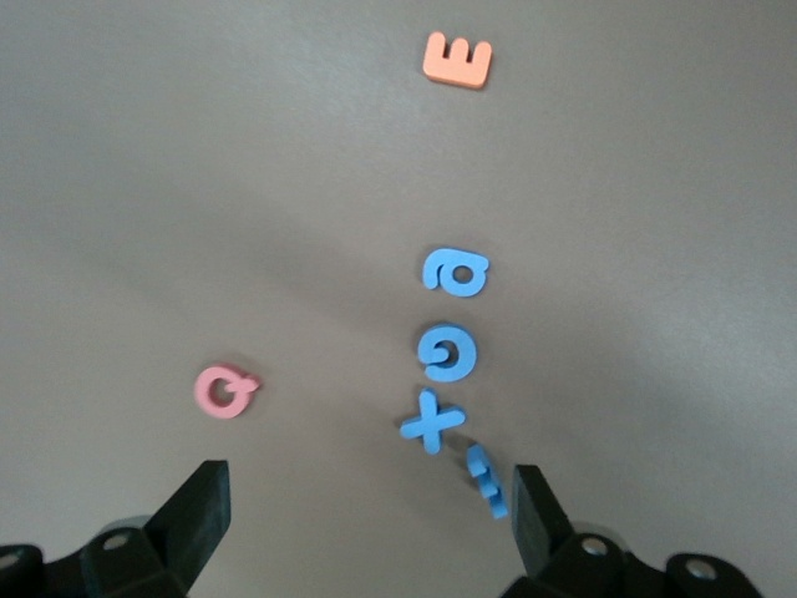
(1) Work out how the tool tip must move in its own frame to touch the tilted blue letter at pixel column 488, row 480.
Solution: Right: 58 mm, then down: 43 mm, then forward: 97 mm.
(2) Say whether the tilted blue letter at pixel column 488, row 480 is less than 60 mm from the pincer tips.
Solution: No.
